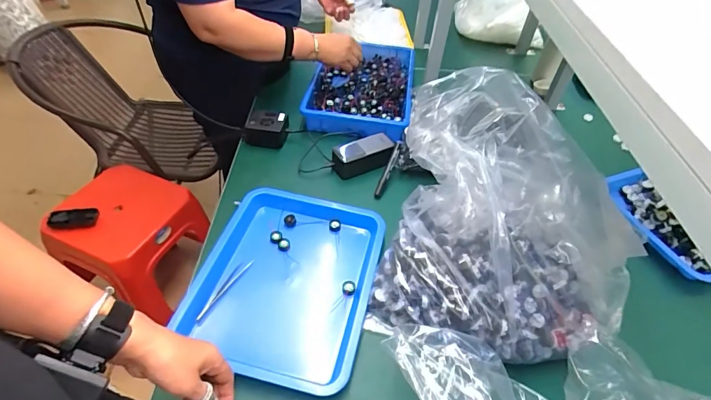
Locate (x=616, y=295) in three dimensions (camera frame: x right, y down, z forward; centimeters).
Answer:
(36.8, 13.4, 57.0)

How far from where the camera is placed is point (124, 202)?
1150 mm

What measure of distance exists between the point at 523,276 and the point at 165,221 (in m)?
0.954

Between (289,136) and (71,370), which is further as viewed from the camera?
(289,136)

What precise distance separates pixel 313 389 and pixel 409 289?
0.192 m

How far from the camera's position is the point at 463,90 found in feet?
1.880

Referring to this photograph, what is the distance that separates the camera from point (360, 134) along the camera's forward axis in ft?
2.934

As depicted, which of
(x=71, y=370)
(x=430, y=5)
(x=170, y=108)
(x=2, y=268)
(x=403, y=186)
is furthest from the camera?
(x=170, y=108)

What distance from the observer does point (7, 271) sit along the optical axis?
0.339 meters

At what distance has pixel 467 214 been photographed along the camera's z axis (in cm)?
61.6

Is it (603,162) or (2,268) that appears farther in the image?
(603,162)

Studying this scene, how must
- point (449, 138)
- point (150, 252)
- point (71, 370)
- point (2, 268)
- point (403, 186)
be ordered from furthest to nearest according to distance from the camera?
point (150, 252)
point (403, 186)
point (449, 138)
point (71, 370)
point (2, 268)

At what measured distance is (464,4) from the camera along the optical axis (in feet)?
4.471

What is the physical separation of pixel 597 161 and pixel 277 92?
90.1cm

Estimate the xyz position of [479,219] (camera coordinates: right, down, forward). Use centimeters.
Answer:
(19.0, 3.1, 62.5)

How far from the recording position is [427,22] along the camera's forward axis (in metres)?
1.272

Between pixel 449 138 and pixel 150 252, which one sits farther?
pixel 150 252

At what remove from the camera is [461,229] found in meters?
0.611

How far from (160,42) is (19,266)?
908mm

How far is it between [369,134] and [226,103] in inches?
23.55

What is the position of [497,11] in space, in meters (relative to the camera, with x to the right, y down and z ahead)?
(0.504, -0.668, 1.435)

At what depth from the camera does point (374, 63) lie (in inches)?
46.32

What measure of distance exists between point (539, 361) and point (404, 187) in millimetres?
416
